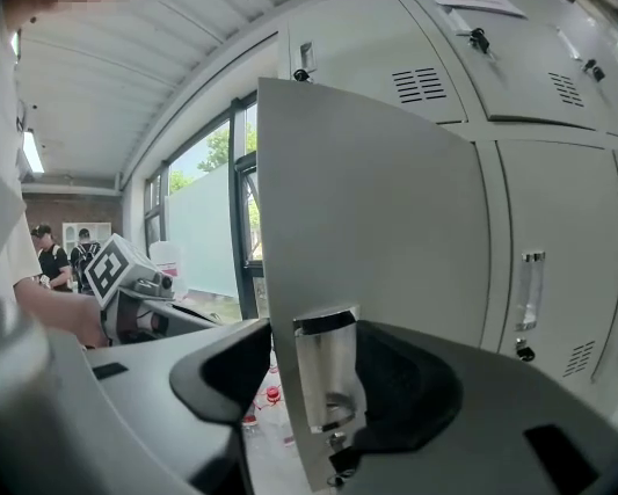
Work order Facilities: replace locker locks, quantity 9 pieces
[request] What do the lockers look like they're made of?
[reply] Painted metal
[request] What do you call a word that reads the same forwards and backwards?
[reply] A palindrome
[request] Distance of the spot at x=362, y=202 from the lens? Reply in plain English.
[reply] Looks like 9.8 centimetres.
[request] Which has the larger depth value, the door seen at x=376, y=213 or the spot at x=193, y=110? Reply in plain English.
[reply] It would be the spot at x=193, y=110.
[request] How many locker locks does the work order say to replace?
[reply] The work order says to replace 9 locker locks.
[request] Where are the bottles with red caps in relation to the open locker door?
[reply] Next to it, on its left
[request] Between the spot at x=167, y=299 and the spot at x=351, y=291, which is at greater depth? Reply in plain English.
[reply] The spot at x=167, y=299 sits farther back.
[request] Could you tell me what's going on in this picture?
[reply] A gripper with dark-padded jaws is at the edge of an open grey locker door, with more lockers to the right and windows and people in the background.
